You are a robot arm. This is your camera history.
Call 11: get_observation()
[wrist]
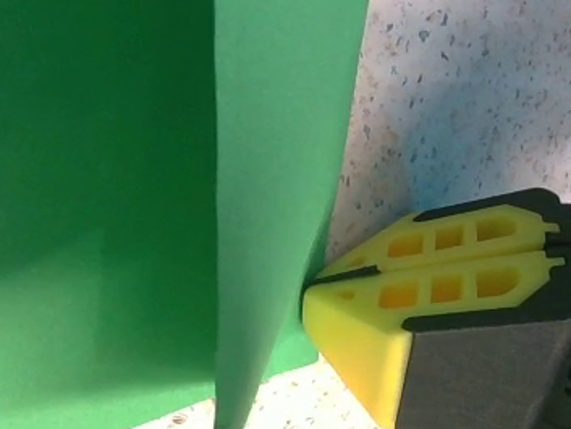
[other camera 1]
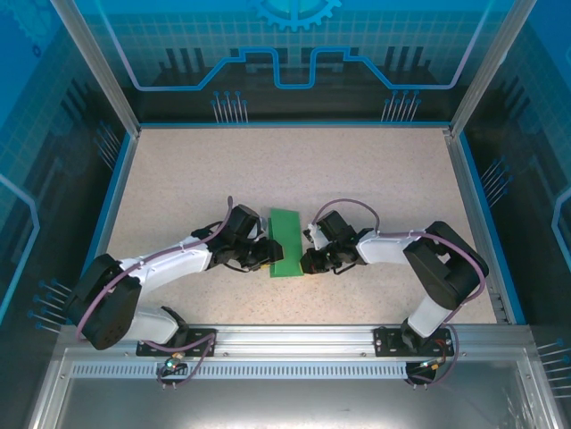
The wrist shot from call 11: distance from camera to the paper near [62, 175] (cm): 12.3
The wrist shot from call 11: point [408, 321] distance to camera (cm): 14.4
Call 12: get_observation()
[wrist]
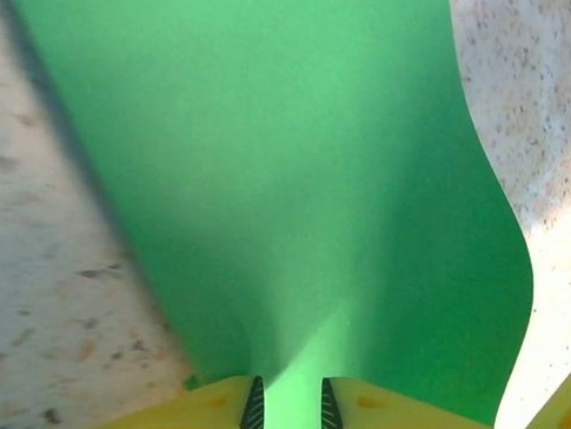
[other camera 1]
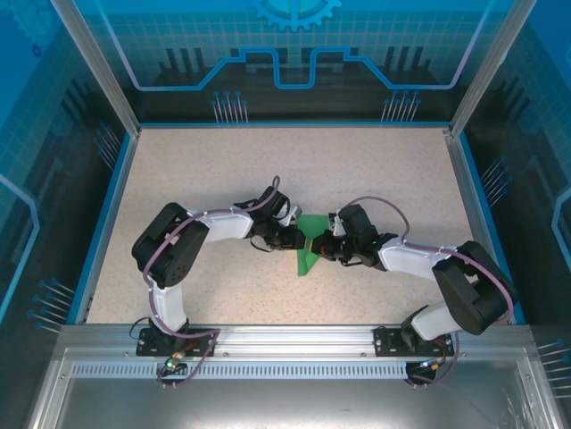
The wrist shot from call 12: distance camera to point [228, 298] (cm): 8.6
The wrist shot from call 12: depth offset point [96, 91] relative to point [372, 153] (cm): -3.1
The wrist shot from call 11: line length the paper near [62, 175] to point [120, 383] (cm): 5.1
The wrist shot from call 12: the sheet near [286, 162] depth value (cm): 8.7
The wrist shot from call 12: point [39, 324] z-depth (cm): 7.3
